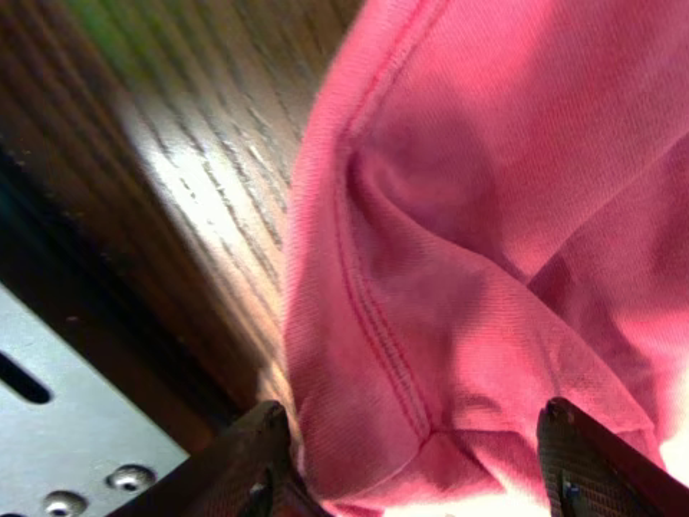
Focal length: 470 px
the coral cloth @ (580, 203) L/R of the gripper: right
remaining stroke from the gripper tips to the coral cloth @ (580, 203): 3.0 cm
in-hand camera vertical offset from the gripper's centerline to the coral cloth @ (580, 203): up 3.7 cm
